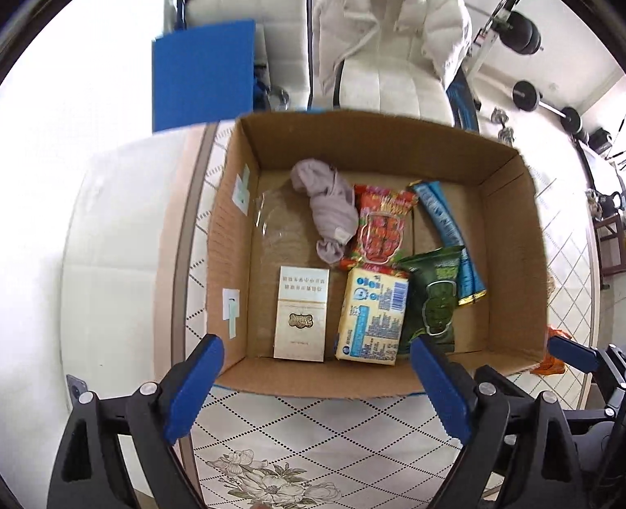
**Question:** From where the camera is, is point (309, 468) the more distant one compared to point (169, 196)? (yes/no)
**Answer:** no

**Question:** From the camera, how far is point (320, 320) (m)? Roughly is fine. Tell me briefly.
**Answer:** It's roughly 0.26m from the lens.

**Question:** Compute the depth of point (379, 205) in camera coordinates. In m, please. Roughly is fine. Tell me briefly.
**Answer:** The depth is 0.28m.

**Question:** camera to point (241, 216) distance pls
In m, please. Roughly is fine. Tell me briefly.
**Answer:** I'd say 0.26m.

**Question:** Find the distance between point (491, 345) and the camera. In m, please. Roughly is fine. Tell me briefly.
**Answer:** Looks like 0.26m.

